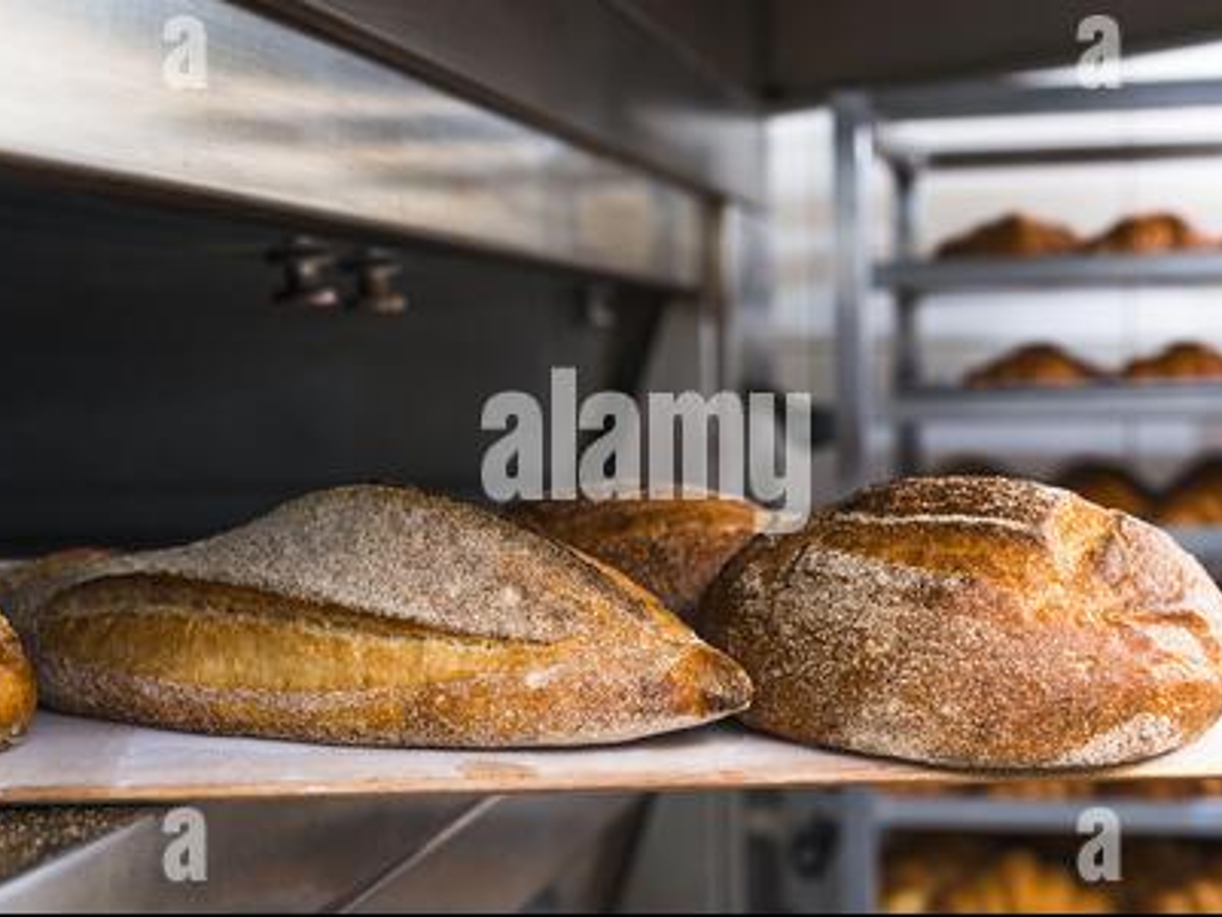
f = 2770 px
- width check, the scored bread crust near 379,635 vs 6 centimeters: is it wider
Return a boolean.
- True
- Tell me the actual length of the scored bread crust near 379,635. Round it.
- 29 centimeters
